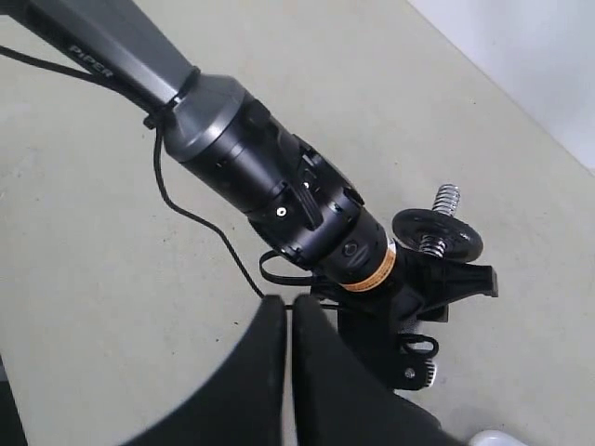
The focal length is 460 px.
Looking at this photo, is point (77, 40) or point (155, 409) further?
point (155, 409)

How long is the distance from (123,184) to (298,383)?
1.584 feet

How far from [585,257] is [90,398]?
56.0cm

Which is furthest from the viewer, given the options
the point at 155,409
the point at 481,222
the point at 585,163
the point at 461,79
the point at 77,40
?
the point at 461,79

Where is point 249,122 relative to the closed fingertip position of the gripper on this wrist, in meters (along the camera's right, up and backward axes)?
(-0.024, 0.075, -0.123)

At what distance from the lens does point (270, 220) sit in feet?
0.872

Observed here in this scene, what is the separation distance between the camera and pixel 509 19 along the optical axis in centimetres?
64.2

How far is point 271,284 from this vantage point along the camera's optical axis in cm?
48.7

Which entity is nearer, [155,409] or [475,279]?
[475,279]

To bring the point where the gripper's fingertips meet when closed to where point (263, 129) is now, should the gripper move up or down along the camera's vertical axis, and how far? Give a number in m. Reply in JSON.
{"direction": "up", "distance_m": 0.072}

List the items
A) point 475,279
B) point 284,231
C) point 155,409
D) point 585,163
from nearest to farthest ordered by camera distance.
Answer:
point 284,231, point 475,279, point 155,409, point 585,163

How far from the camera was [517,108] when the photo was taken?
687 millimetres

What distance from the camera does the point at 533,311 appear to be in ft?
1.669

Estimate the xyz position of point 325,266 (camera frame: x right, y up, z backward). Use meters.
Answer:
(0.019, -0.039, -0.286)

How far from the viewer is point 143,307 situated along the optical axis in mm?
459

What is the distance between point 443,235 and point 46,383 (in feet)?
1.289

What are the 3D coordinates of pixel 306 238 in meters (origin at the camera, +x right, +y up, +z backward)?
(0.006, -0.021, -0.271)

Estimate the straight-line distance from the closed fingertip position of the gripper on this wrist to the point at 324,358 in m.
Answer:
0.036

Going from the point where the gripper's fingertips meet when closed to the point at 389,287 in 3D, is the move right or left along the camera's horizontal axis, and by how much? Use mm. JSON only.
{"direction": "right", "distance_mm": 63}

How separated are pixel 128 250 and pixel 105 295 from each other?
0.052 meters

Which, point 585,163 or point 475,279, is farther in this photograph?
point 585,163

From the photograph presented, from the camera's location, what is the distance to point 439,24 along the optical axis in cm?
75.4

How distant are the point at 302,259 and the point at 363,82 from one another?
46.1cm

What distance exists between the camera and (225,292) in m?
0.476

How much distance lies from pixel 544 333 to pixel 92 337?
463mm

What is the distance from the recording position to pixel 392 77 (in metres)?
0.689

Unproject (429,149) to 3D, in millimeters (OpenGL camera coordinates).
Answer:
(180, 74, -622)
